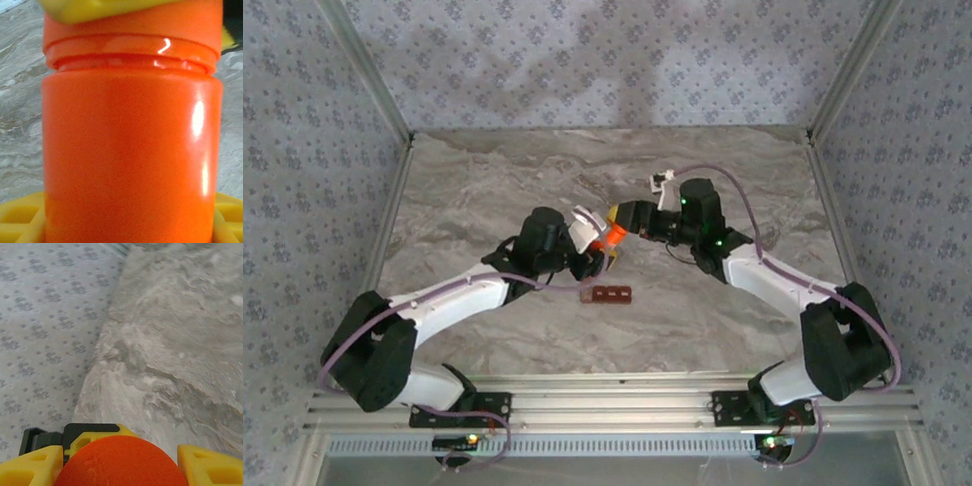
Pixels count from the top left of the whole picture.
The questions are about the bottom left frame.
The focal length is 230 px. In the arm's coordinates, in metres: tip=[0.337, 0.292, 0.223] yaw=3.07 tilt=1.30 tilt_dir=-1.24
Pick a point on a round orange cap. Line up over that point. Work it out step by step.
Round orange cap: pixel (120, 474)
Spot straight below the gripper: (119, 456)
Offset right in the image ~ 0.011 m
Offset up in the image ~ -0.010 m
Image right, in the arm's axes = (cos(yaw), sin(yaw)) = (cos(3.07), sin(3.07)) = (-0.997, 0.072)
Image up, in the arm's axes = (-sin(yaw), cos(yaw)) = (-0.072, -0.997)
Move = offset right * image right + offset up * image up = 0.011 * (-0.997, 0.072) + (-0.010) * (-0.072, -0.997) = (-0.010, 0.011) m
Target = tip + move = (0.337, 0.292) + (-0.010, 0.011) = (0.327, 0.303) m
Length of the move = sqrt((-0.010)**2 + 0.011**2) = 0.015 m
Already lined up (within 0.02 m)? 0.015 < 0.02, so yes
